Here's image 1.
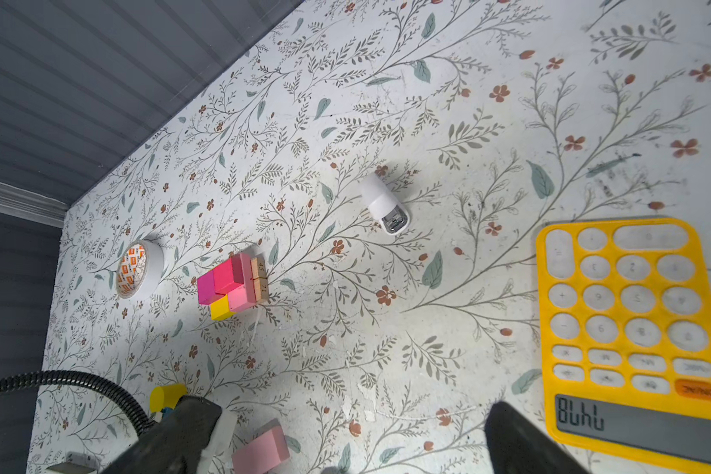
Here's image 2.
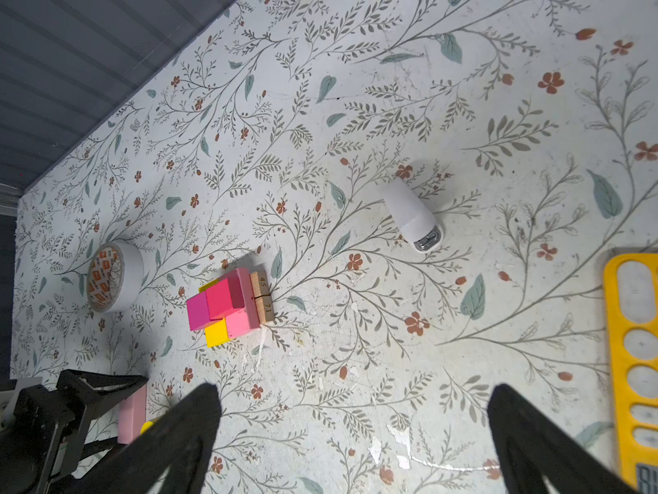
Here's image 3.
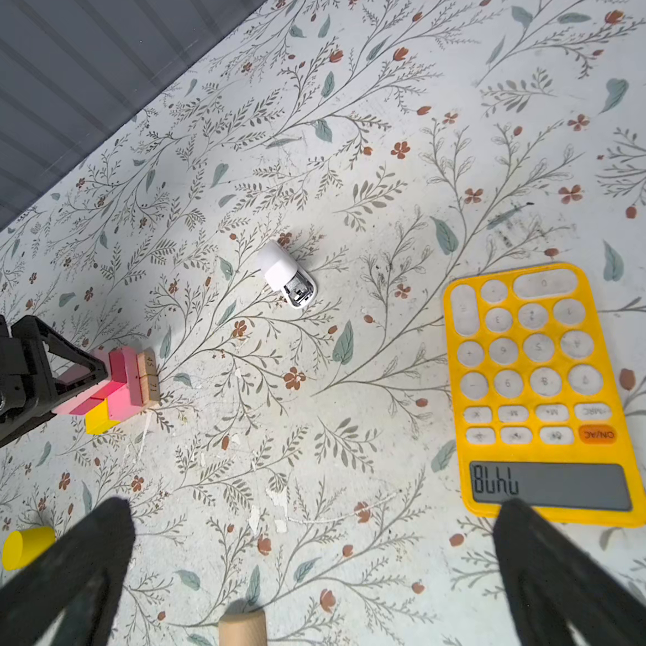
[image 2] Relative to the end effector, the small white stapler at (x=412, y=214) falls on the right.
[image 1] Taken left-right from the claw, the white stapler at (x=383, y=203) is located 4 centimeters to the right.
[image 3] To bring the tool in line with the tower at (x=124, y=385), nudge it left.
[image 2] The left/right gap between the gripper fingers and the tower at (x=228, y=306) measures 12 centimeters to the left.
